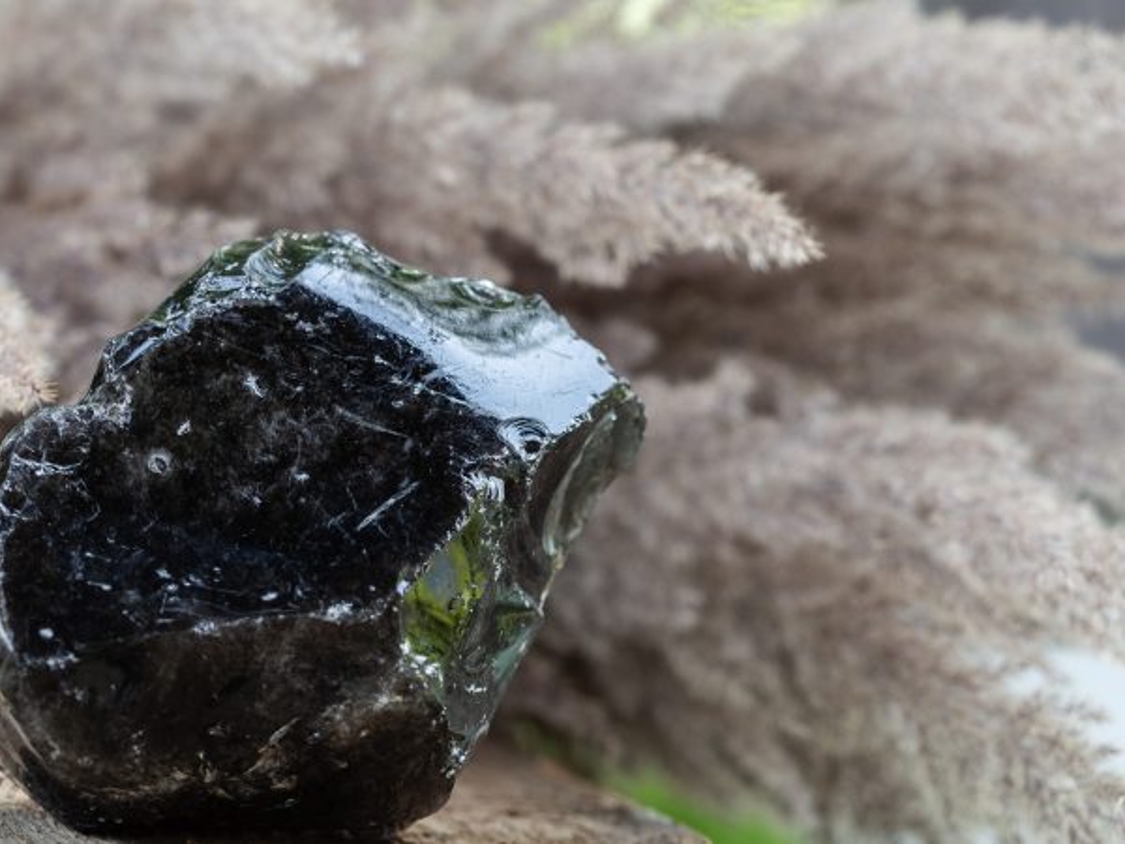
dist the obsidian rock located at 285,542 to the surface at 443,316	3.8 centimetres
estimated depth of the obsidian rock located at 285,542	27.9 centimetres
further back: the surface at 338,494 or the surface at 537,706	the surface at 537,706
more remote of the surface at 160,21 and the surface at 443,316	the surface at 160,21
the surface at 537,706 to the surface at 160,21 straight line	13.8 centimetres
